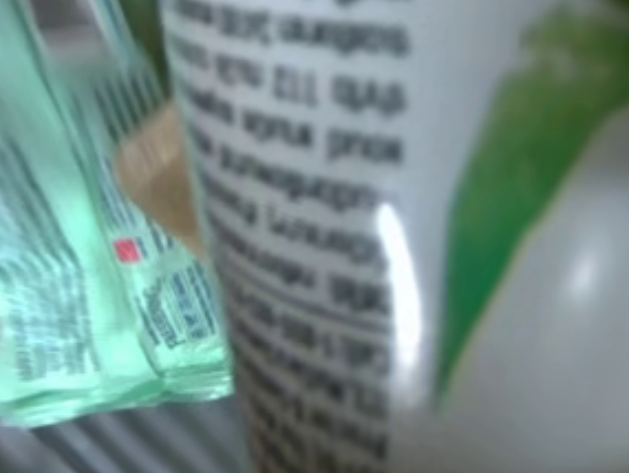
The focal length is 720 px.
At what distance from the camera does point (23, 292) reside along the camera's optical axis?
0.182 m

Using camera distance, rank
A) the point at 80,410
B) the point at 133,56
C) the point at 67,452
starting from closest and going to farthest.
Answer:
the point at 133,56 → the point at 80,410 → the point at 67,452

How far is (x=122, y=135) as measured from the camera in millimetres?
162

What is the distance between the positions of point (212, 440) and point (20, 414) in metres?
0.053

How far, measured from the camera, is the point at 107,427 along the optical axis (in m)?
0.227

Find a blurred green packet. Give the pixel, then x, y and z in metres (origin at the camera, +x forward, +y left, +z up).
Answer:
(32, 264), at (0.179, 0.063, -0.006)

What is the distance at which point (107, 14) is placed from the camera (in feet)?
0.495

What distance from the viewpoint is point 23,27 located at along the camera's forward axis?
152mm

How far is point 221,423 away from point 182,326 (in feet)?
0.158

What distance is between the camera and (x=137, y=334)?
0.607 ft

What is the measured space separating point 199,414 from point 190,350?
0.040 meters

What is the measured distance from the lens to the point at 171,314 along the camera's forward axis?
0.182 metres

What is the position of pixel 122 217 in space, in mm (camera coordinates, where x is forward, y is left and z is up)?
(171, 42, 5)

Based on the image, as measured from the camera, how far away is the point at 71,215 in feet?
0.565

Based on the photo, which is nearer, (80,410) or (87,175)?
(87,175)

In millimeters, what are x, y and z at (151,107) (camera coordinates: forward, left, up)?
(159, 34, 28)

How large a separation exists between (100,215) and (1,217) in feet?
0.069

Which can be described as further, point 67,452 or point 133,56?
point 67,452
